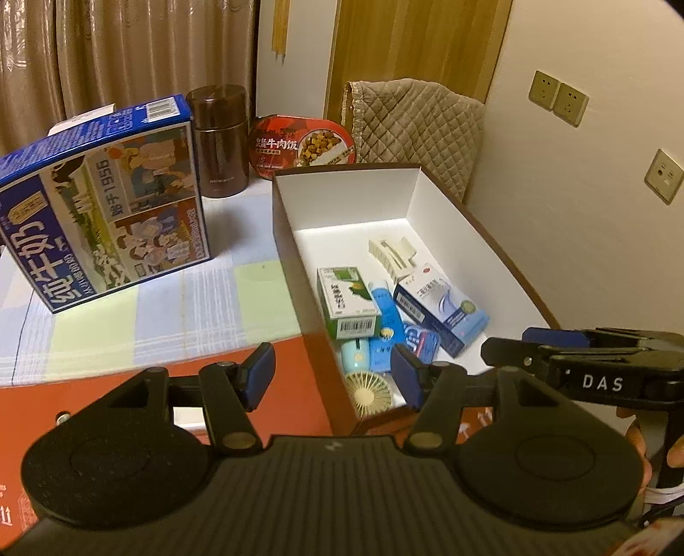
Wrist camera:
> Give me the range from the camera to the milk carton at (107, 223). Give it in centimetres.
Around 31.1 cm.
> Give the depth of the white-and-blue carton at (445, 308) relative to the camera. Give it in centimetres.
Around 38.1 cm.
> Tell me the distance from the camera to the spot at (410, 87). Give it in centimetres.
Around 62.4 cm.
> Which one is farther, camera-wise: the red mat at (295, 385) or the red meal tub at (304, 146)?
The red meal tub.
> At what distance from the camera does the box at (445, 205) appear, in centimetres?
Around 44.8 cm.
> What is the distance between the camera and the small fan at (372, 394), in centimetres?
Around 30.4 cm.
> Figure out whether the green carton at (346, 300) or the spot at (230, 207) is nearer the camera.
The green carton at (346, 300).
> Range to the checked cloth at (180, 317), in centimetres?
Around 37.7 cm.
